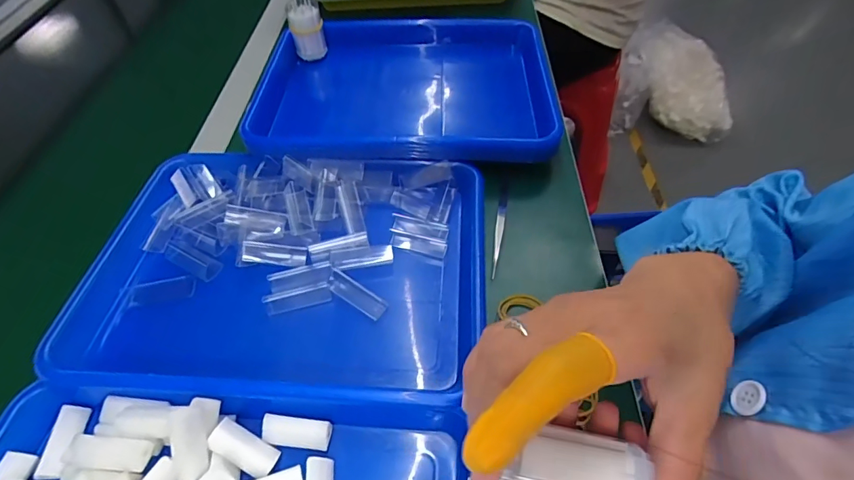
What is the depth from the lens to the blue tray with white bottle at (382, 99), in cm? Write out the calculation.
Edge pixels: (241, 122), (563, 122)
Real span across the line of sight ≈ 39.1 cm
Span in pixels = 563 - 241 = 322 px
Focal length ≈ 430 px
Distance from the camera = focal length · real span / span in pixels = 430 · 39.1 / 322 = 52.2 cm
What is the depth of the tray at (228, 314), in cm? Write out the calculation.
Edge pixels: (60, 311), (481, 325)
Real span across the line of sight ≈ 37.0 cm
Span in pixels = √((481 - 60)² + (325 - 311)²) = 421 px
Distance from the camera = focal length · real span / span in pixels = 430 · 37.0 / 421 = 37.8 cm
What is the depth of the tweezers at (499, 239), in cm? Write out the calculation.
Edge pixels: (505, 187), (492, 280)
Real span across the line of sight ≈ 9.1 cm
Span in pixels = √((505 - 492)² + (280 - 187)²) = 94 px
Distance from the camera = focal length · real span / span in pixels = 430 · 9.1 / 94 = 41.6 cm
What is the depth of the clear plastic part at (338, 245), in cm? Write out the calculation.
Edge pixels: (309, 255), (367, 237)
Real span across the line of sight ≈ 5.5 cm
Span in pixels = √((367 - 309)² + (255 - 237)²) = 61 px
Distance from the camera = focal length · real span / span in pixels = 430 · 5.5 / 61 = 38.8 cm
